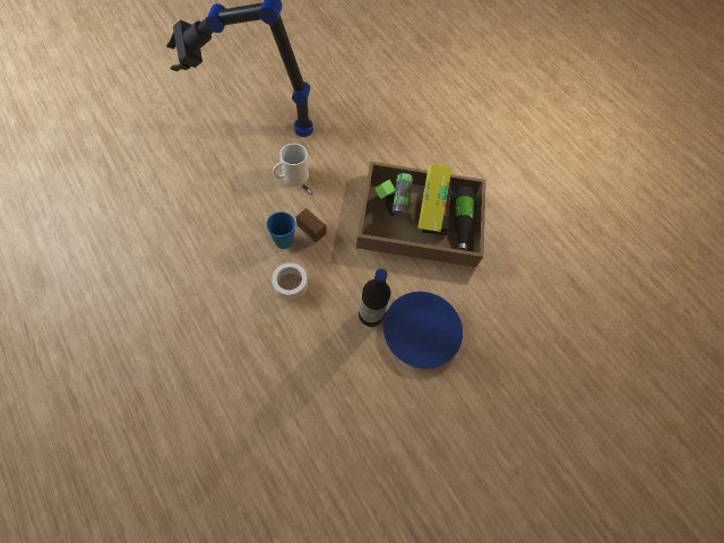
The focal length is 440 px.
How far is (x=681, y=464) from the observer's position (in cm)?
123.0

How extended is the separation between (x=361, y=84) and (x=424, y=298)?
93.7 cm

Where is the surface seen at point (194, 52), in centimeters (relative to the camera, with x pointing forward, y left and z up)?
(136.1, 51.8, 67.5)

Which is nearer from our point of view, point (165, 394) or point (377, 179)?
point (165, 394)

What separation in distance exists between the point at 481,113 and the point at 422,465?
4.282 feet

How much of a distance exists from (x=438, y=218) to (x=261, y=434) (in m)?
0.809

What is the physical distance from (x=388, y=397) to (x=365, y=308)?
0.876 ft

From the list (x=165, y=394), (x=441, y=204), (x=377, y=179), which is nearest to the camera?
(x=165, y=394)

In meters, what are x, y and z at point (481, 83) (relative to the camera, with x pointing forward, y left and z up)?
(1.808, -0.489, 0.772)

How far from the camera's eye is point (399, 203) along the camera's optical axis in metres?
1.433

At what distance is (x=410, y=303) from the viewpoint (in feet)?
4.482

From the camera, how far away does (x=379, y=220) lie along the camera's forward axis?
1496 mm

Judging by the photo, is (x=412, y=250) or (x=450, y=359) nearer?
(x=450, y=359)

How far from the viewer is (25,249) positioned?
1.369m

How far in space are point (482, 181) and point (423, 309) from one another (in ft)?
1.627

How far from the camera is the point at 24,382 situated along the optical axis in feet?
3.952

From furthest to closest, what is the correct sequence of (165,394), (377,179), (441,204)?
(377,179), (441,204), (165,394)

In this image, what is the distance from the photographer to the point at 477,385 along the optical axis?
1.285 m

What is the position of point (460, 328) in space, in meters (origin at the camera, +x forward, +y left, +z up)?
(1.331, -0.299, -0.172)

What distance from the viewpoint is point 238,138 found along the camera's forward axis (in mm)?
1605

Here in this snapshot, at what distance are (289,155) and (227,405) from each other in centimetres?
83.1

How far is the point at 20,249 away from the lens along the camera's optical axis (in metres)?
1.367
